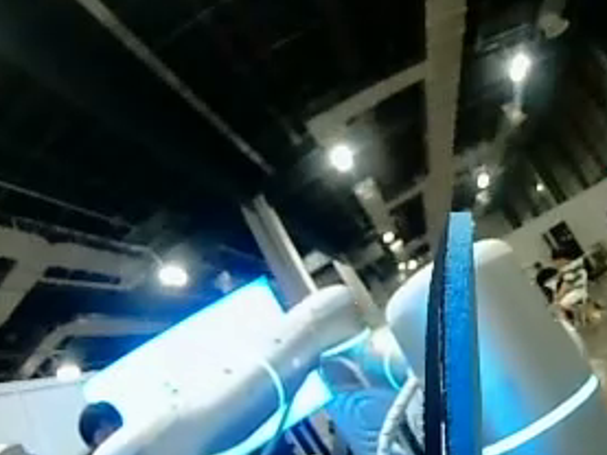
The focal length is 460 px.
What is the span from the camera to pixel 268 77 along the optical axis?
623.8 cm

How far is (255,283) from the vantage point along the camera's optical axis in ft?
6.853

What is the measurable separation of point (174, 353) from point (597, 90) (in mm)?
7807

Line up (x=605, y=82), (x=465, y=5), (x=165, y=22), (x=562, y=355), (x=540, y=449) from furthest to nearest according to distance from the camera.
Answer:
1. (x=605, y=82)
2. (x=465, y=5)
3. (x=165, y=22)
4. (x=562, y=355)
5. (x=540, y=449)

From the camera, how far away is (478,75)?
698.0 centimetres

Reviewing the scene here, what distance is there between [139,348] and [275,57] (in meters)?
4.920

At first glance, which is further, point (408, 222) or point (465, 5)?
point (408, 222)

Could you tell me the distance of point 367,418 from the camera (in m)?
3.046

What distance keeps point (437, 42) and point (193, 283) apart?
5.282 meters

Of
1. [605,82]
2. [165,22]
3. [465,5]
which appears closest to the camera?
[165,22]

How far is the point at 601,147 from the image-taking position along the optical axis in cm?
672.9

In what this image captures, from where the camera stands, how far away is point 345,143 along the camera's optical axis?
24.646ft

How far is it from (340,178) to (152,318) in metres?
3.928

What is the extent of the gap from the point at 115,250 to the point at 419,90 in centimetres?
533.5

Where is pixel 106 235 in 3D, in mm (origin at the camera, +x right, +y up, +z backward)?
(-3111, 25, -6741)

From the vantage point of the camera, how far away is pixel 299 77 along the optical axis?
20.923 feet

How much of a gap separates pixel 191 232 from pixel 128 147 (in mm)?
2037

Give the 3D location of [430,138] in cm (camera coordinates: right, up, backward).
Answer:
(201.9, 150.3, -739.2)

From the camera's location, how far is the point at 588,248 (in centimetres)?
649.0

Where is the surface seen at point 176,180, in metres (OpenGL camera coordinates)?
(-1.929, 0.738, -6.722)

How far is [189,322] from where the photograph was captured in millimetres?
1994

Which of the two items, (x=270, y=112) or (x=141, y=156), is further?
(x=270, y=112)

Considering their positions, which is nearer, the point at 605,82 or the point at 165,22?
the point at 165,22
